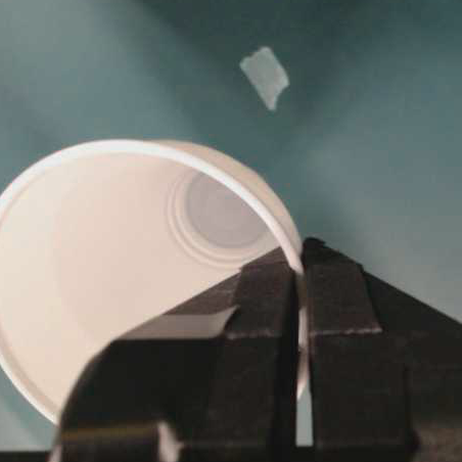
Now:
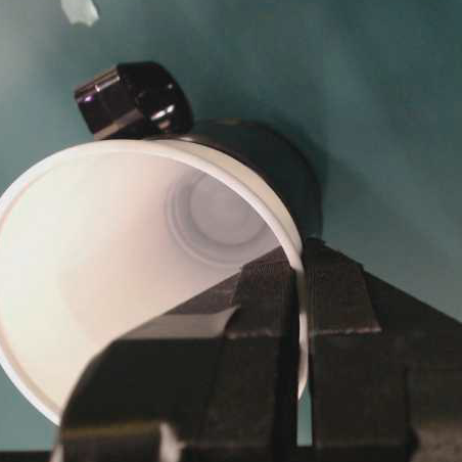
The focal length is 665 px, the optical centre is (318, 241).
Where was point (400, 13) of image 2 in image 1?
out of view
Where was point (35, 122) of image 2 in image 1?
out of view
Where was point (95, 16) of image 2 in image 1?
out of view
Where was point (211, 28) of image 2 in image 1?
out of view
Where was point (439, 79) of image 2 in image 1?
out of view
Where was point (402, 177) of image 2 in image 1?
out of view
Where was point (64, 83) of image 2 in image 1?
out of view
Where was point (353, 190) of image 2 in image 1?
out of view
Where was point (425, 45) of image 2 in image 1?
out of view
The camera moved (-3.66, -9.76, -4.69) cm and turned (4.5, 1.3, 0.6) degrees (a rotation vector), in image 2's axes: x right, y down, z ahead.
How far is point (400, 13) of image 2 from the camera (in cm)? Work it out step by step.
Same point in image 1: out of view, so can't triangulate
Estimated depth ≈ 24.3 cm
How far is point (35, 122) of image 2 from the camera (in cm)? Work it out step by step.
Same point in image 1: out of view, so can't triangulate
Estimated depth ≈ 27.6 cm
